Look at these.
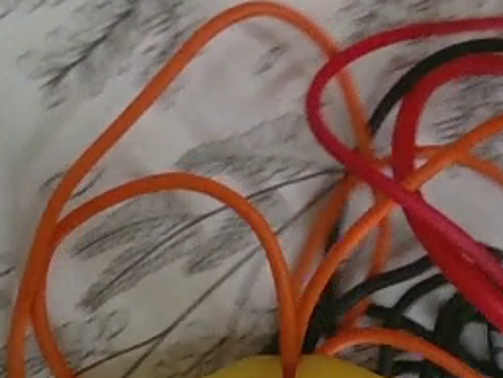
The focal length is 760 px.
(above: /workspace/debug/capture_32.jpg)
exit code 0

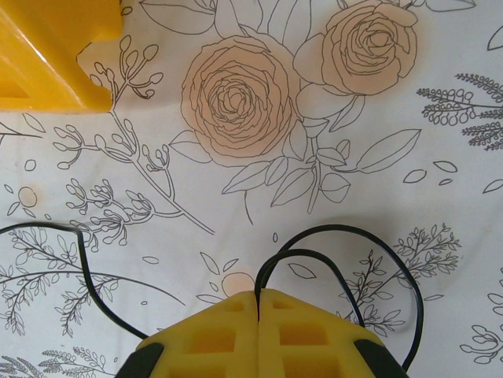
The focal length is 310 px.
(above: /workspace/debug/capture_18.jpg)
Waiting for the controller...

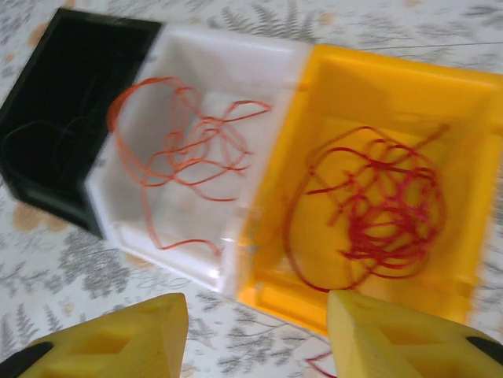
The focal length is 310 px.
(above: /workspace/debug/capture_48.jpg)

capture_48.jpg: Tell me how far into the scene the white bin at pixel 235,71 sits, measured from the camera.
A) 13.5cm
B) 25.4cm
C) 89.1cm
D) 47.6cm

B)

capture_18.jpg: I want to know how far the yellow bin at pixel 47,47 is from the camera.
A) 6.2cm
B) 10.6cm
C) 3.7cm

A)

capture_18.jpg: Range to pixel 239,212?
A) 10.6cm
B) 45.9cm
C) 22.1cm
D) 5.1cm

A)

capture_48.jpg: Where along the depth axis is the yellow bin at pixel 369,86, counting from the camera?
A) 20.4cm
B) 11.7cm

A)

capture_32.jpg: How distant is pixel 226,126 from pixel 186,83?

0.7cm.

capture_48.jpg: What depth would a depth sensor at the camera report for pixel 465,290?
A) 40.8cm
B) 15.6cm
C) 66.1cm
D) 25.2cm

B)

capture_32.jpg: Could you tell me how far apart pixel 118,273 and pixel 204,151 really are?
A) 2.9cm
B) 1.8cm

B)

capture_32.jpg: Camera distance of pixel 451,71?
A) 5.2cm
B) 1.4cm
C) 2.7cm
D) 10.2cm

D)

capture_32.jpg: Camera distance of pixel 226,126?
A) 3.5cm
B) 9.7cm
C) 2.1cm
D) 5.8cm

B)

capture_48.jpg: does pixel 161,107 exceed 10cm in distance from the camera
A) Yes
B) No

A)

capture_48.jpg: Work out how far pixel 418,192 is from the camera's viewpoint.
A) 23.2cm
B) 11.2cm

A)

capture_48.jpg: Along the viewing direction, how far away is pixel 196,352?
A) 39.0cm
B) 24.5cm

B)

